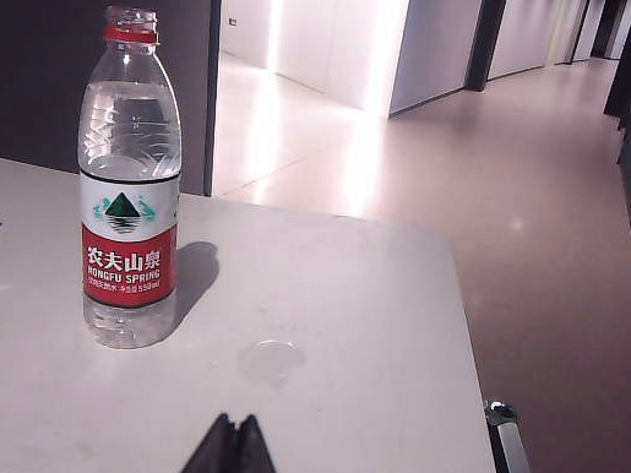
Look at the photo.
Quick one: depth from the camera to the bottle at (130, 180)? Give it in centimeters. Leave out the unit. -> 34.1
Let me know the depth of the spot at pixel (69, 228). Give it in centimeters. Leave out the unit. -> 56.9
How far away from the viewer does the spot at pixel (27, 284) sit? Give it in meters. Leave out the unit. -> 0.463
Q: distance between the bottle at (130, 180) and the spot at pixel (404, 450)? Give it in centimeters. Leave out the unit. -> 23.6
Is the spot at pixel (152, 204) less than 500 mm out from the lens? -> yes
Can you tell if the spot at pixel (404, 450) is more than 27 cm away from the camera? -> yes
